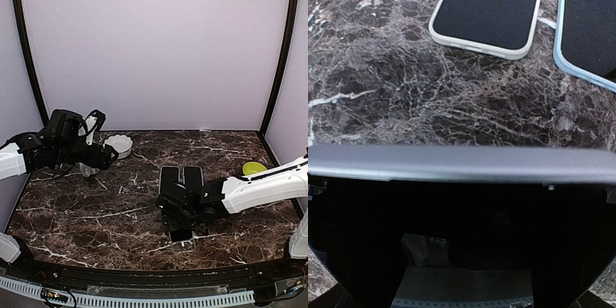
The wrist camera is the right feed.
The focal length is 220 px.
The blue-cased handset at (x=598, y=38) is less than 6 centimetres from camera, true?
A. Yes B. No
Answer: B.
The surface at (x=536, y=103) is less than 30 centimetres from camera, true?
A. Yes B. No
Answer: A.
The cream-cased handset at (x=486, y=22) is less than 7.3 centimetres from camera, true?
A. No B. Yes
Answer: A.
The surface at (x=339, y=83) is less than 27 centimetres from camera, true?
A. No B. Yes
Answer: B.
